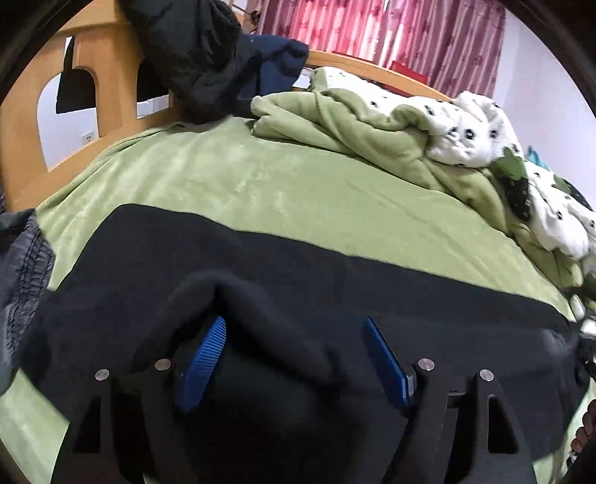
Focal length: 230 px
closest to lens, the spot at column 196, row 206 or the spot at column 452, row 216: the spot at column 196, row 206
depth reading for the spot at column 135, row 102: 31.7 cm
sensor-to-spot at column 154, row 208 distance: 20.7 cm
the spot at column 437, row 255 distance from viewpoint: 27.2 cm
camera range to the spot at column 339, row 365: 14.6 cm
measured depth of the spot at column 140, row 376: 6.0 cm
